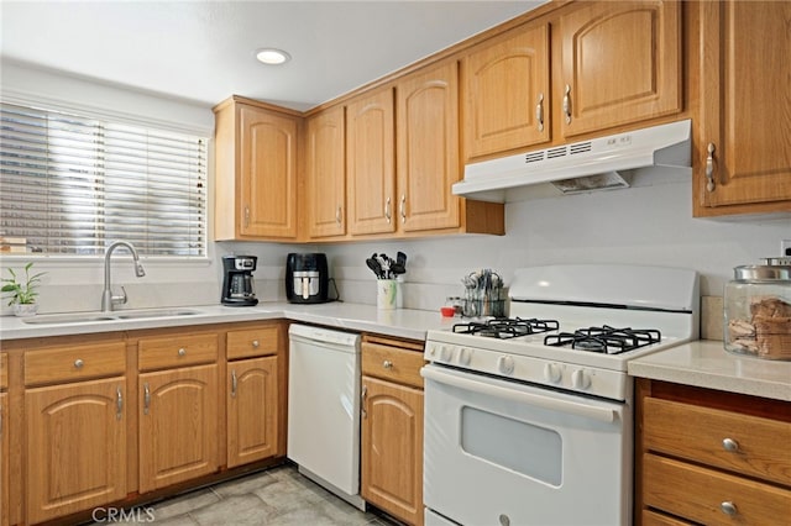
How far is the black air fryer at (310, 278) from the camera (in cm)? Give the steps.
Endpoints: (307, 252), (307, 303)
Physical size ≈ 32.9 cm
Apparent size = 303 - 252 = 51 px
Focal length ≈ 500 px
Depth = focal length · physical size / apparent size = 500 · 32.9 / 51 = 322.5 cm
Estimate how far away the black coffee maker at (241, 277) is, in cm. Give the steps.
Endpoints: (239, 255), (239, 306)
Physical size ≈ 31.0 cm
Apparent size = 306 - 255 = 51 px
Depth = focal length · physical size / apparent size = 500 · 31.0 / 51 = 303.9 cm
